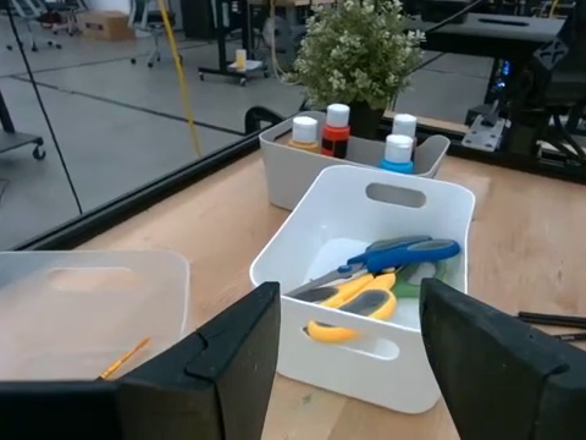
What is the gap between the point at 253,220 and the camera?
0.449 metres

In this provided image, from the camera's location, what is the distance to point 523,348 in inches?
2.51

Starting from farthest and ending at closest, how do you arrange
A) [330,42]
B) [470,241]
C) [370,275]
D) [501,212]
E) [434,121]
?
[434,121] → [330,42] → [501,212] → [470,241] → [370,275]

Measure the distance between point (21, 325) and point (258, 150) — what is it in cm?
41.0

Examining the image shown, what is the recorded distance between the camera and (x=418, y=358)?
0.211m

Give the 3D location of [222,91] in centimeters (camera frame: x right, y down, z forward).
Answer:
(-72.4, -133.8, 415.3)

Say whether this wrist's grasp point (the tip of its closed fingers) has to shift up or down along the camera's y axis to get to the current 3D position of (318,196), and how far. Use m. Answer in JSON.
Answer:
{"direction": "up", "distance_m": 0.041}

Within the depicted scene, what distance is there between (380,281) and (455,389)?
0.208m

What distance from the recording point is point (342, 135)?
0.484 m

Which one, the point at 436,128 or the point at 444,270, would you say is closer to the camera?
the point at 444,270

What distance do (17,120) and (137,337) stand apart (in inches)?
142.63

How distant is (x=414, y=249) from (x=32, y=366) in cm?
29.6

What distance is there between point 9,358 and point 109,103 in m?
3.869

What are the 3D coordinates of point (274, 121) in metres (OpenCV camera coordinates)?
(-0.031, -0.168, 0.679)

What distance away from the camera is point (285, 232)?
0.298 meters

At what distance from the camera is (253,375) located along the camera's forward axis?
77mm

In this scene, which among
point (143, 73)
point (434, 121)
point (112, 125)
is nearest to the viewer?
point (434, 121)

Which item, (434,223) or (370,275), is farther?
(434,223)

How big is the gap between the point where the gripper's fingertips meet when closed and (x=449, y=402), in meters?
0.037

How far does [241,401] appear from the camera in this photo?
0.070 m

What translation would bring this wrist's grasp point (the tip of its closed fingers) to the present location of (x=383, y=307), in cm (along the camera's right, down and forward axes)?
(4.3, 3.6, 14.1)

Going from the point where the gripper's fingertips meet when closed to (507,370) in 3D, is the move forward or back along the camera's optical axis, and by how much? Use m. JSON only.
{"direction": "back", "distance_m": 0.044}

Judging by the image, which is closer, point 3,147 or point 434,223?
point 434,223

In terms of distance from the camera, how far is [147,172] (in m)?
2.479

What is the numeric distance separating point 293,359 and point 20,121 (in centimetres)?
371.4

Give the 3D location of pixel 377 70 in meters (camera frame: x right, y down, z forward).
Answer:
(0.111, -0.196, 0.514)

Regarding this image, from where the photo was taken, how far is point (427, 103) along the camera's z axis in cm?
345.6
